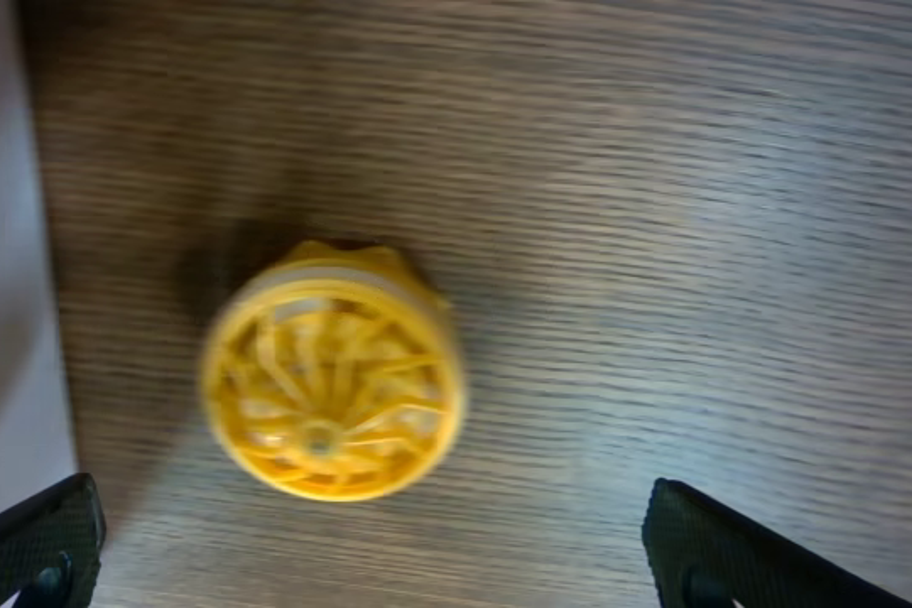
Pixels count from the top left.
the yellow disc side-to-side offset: 0.8 centimetres left
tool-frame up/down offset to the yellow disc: 1.5 centimetres up
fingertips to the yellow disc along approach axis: 1.6 centimetres
